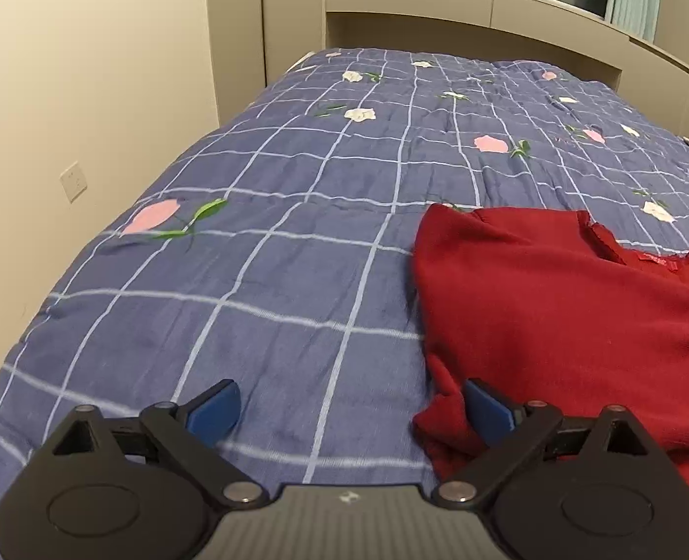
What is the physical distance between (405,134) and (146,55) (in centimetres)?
119.1

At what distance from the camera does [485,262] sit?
0.610ft

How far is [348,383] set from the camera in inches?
6.14

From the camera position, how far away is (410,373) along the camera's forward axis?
0.529 ft

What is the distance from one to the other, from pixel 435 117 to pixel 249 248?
34.1 cm

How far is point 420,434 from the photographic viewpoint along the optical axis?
139 mm

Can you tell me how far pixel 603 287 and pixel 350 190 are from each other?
19.5cm

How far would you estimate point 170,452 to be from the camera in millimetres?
69

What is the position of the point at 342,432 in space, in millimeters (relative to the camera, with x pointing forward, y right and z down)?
(138, -1, 61)

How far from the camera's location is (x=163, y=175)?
1.053 feet

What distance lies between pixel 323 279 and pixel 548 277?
0.413ft

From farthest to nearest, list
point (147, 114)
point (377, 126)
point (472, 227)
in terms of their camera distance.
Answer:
point (147, 114) > point (377, 126) > point (472, 227)

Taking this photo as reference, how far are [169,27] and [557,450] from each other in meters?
1.610

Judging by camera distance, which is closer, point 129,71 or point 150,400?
point 150,400

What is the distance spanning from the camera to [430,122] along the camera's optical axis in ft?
1.368

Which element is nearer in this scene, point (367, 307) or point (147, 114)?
point (367, 307)

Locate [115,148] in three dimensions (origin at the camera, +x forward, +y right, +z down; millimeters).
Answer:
(985, -761, -445)

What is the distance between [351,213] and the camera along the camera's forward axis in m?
0.254

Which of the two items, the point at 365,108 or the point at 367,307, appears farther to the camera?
the point at 365,108

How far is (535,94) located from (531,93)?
13mm

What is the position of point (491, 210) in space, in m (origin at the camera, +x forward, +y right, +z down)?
(0.241, 0.103, -0.050)

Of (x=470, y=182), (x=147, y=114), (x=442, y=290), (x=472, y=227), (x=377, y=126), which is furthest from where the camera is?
(x=147, y=114)

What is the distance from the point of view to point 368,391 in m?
0.153
